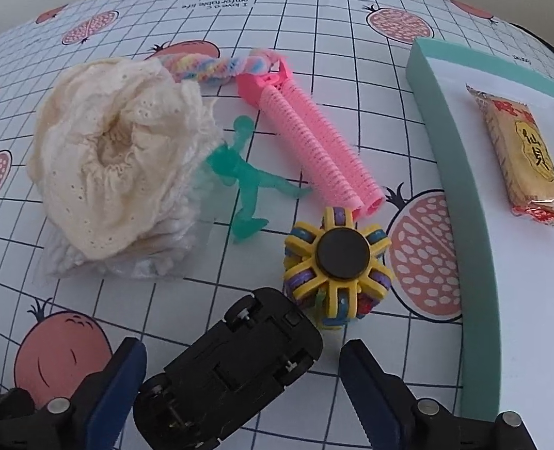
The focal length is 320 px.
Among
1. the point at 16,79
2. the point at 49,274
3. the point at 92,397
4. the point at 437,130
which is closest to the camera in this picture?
the point at 92,397

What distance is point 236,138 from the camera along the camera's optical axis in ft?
0.529

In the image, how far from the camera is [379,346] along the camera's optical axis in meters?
0.115

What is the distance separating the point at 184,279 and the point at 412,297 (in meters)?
0.097

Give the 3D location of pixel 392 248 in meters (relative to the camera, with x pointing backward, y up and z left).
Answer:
(-0.133, -0.009, -0.051)

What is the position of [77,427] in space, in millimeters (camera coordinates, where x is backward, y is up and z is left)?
(-51, -46, 44)

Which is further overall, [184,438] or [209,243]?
[209,243]

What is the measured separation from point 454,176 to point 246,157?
4.11 inches

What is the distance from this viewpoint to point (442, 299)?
0.402ft

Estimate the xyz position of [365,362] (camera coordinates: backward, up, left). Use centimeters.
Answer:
(-8.4, -3.9, -2.7)

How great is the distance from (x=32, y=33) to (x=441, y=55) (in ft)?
1.576

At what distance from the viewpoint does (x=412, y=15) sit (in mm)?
230

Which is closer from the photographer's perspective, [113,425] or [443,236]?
[113,425]

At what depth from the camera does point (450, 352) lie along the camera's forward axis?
0.368 ft

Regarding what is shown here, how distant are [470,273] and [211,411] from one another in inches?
4.62

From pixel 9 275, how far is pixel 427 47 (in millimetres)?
295

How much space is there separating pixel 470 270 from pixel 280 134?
11.1 centimetres

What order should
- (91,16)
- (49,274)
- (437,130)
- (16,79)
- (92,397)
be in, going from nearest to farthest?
(92,397), (49,274), (437,130), (16,79), (91,16)

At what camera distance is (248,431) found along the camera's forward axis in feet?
0.333

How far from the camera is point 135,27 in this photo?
0.234 metres

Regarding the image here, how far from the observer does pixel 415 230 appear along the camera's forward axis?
0.137 metres

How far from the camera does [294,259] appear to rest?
10.7 centimetres

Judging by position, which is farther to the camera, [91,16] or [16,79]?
[91,16]
